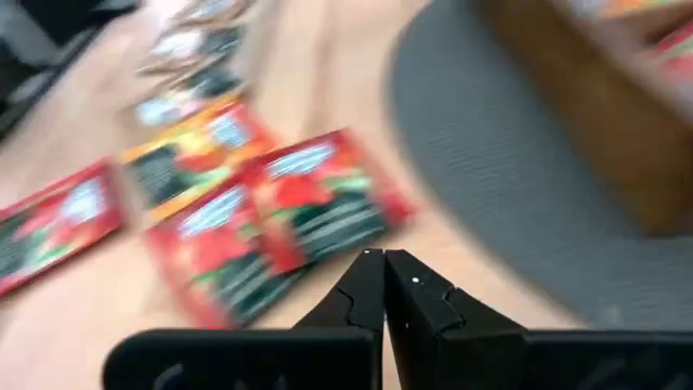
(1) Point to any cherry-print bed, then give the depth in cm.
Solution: not found
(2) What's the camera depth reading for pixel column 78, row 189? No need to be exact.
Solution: 20 centimetres
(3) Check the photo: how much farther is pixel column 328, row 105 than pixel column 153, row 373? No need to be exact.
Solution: 19 centimetres
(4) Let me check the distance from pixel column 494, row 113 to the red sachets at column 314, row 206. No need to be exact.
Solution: 11 centimetres
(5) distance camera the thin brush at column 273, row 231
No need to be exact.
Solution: not in the image
